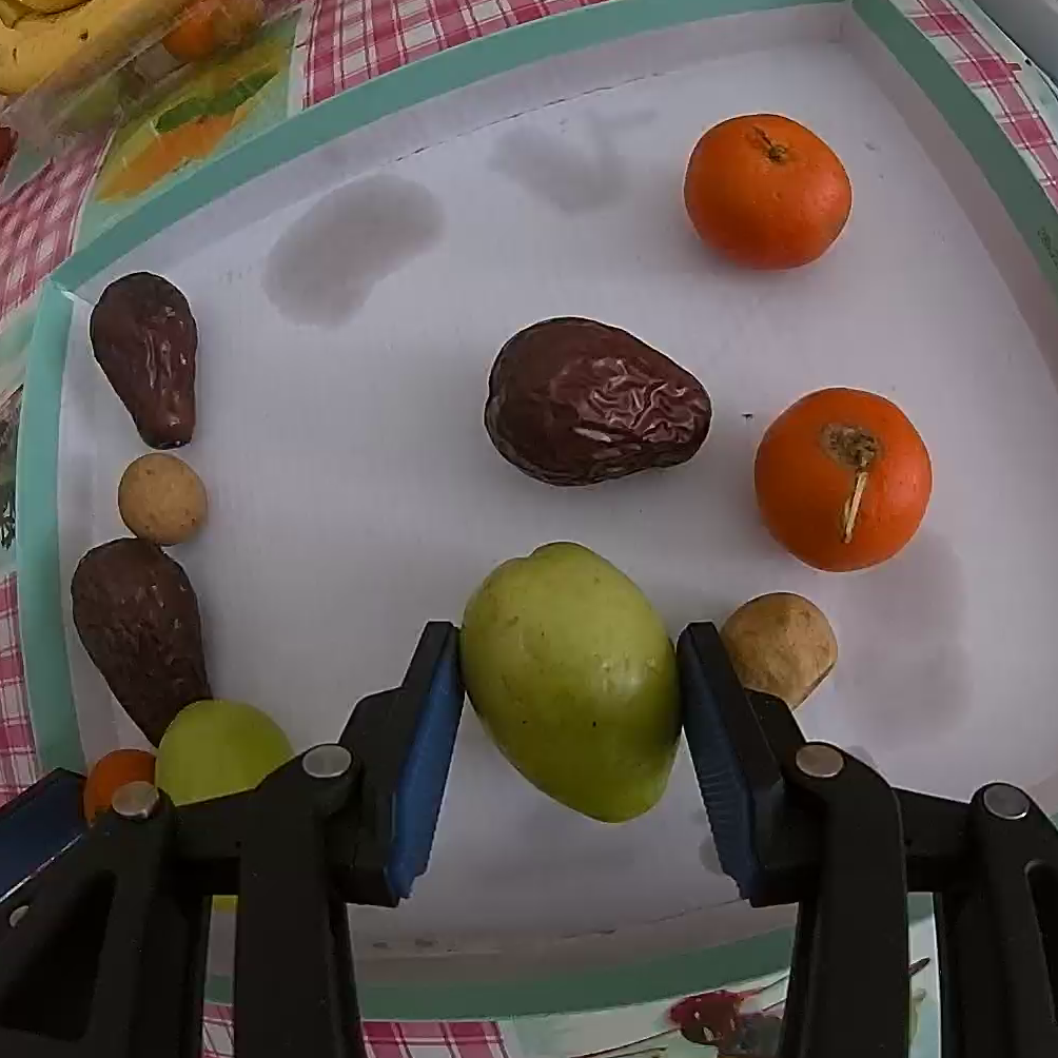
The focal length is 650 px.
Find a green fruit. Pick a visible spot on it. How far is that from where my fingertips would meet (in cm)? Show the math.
Where the fingertips would meet: pixel (569, 653), depth ≈ 12.9 cm
Green fruit: pixel (569, 670), depth ≈ 10.2 cm
Forward = object depth - fingertip depth = 10.2 - 12.9 = -2.7 cm
Right of the fingertips ≈ 0.0 cm
Down from the fingertips ≈ -0.5 cm
Total distance = √(forward² + right² + down²) = √((-2.7)² + 0.0² + (-0.5)²) = 2.7 cm
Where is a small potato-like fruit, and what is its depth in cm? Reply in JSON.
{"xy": [159, 494], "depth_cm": 14.4}
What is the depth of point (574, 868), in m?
0.127
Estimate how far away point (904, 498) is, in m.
0.107
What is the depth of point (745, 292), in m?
0.152
